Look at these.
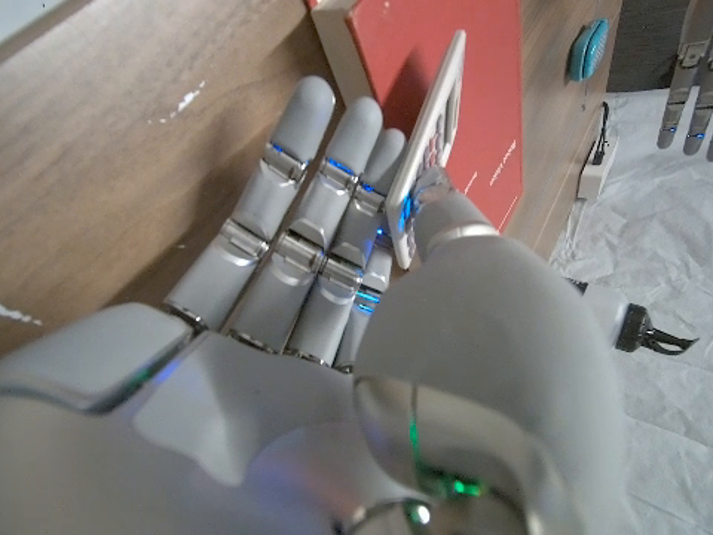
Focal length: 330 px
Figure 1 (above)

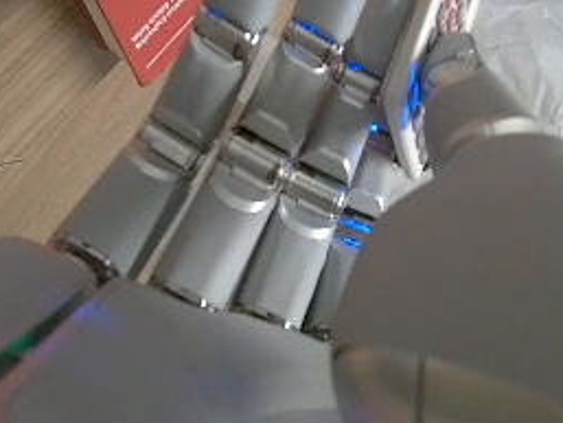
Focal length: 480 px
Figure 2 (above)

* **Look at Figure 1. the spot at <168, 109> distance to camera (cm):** 12
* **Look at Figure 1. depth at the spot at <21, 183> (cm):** 9
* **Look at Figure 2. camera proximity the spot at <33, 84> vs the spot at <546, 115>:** spot at <33, 84>
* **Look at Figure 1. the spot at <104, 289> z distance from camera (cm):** 11
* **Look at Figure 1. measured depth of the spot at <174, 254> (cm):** 13
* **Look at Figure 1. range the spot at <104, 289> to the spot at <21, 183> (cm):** 4
